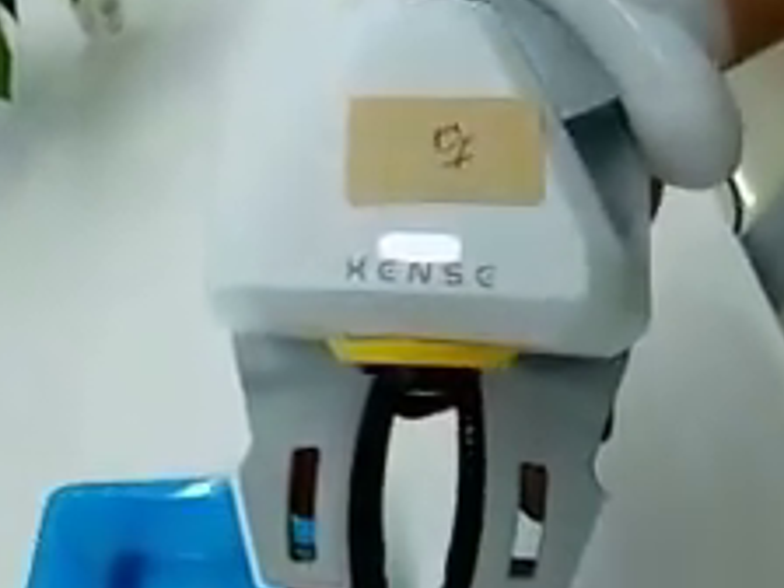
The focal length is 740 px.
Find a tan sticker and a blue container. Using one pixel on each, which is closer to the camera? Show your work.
Tan sticker: at (421, 148), depth ≈ 9.0 cm
Blue container: at (141, 565), depth ≈ 30.8 cm
Comparison: 9.0 < 30.8
Closer to the camera: tan sticker
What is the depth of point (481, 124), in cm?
9.0
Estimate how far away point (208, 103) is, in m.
0.574
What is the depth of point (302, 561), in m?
0.165
